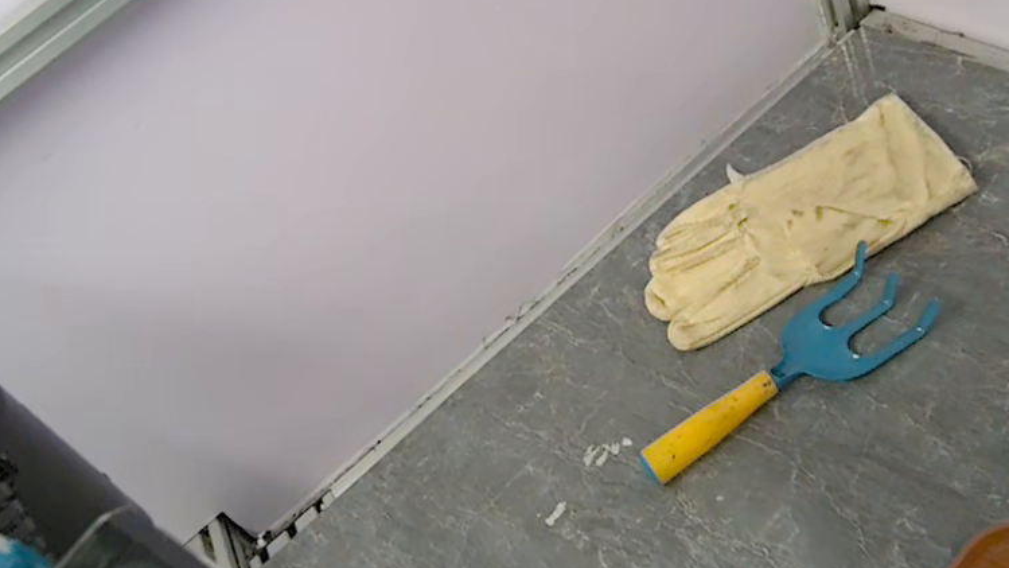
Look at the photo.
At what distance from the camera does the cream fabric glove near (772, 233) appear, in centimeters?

~69.5 cm

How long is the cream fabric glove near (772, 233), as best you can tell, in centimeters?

~24.4 cm

